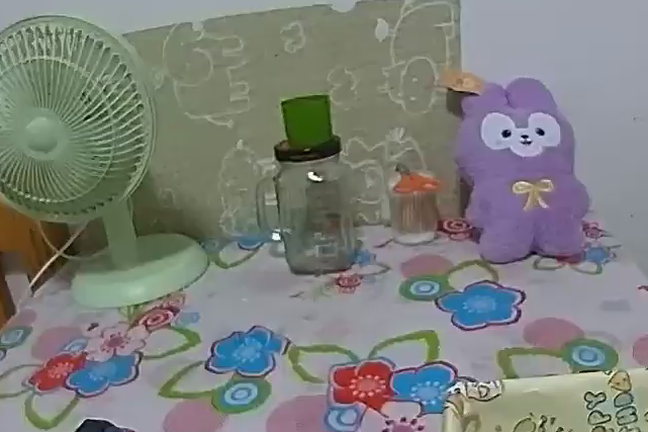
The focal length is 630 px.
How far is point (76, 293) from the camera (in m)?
0.67
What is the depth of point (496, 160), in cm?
66.6
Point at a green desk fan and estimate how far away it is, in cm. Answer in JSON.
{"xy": [59, 124], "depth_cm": 52.0}
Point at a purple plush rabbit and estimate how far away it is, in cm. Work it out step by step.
Location: (514, 148)
Opposite edges: (469, 180), (572, 162)
Size in the image = √((572 − 469)² + (180 − 162)²) = 105 px
Real size ≈ 11.9 cm
Depth = focal length × real size ÷ size in the image = 630 × 11.9 ÷ 105 = 71.4 cm
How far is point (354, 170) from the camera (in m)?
0.78
